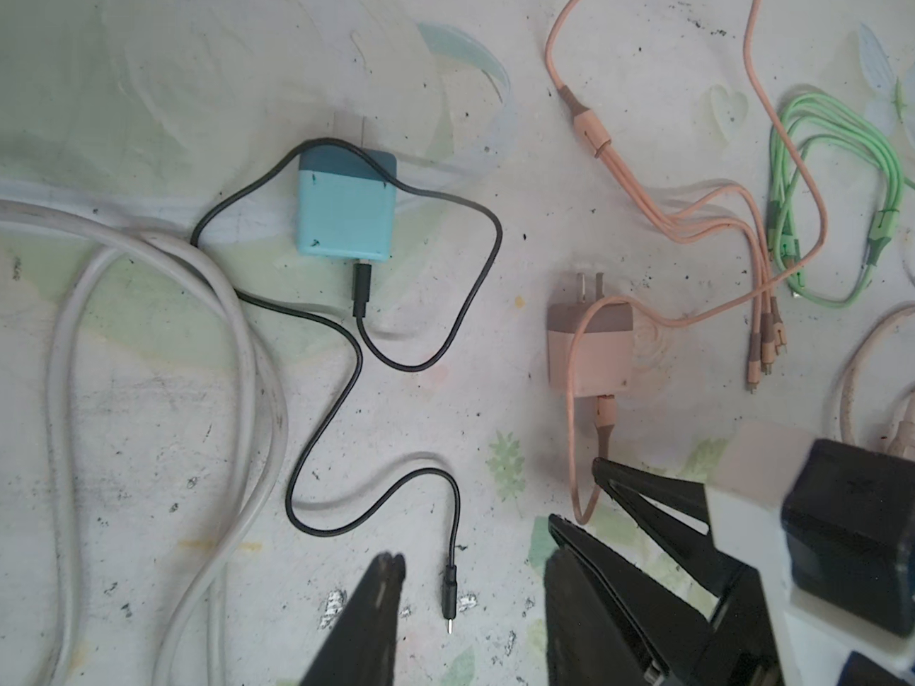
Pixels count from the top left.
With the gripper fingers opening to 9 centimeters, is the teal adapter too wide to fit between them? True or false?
false
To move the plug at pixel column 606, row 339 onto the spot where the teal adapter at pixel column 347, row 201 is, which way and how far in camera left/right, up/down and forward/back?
left by 12.5 centimeters, up by 5.8 centimeters, back by 5.0 centimeters
